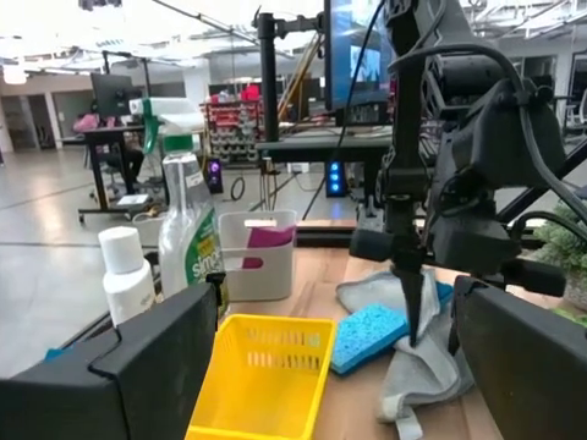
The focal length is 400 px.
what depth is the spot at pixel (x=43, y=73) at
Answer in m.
5.37 m
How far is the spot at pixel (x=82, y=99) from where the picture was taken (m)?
5.52 m
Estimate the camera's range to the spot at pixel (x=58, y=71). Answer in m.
5.30 m
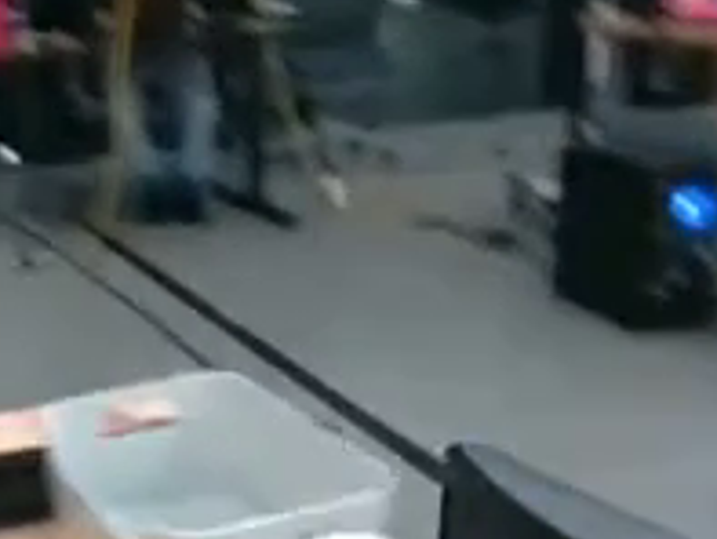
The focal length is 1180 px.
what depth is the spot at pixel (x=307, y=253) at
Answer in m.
4.49 m
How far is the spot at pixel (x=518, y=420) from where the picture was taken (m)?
3.06 m
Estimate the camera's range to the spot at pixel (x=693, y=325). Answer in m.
3.75 m
